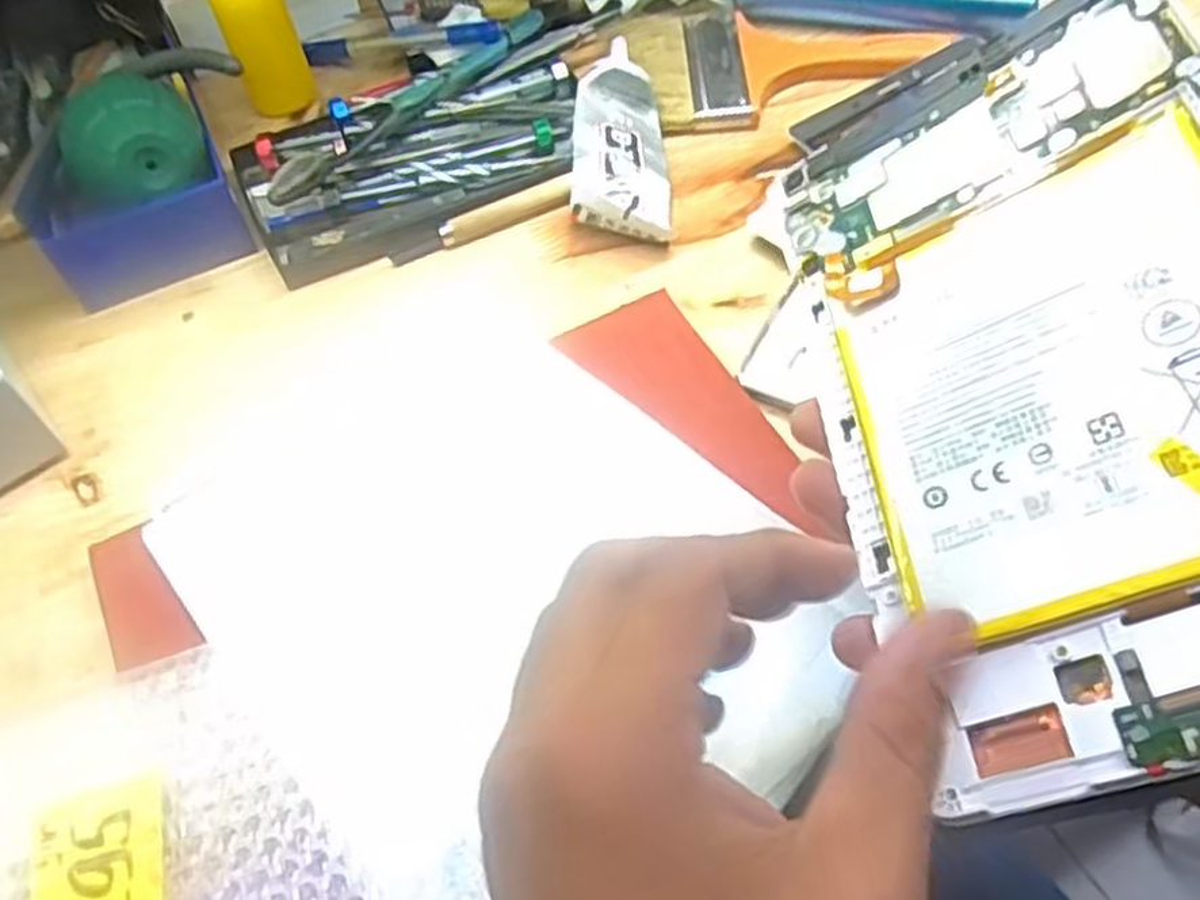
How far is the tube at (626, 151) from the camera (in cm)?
46.4
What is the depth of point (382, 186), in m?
0.451
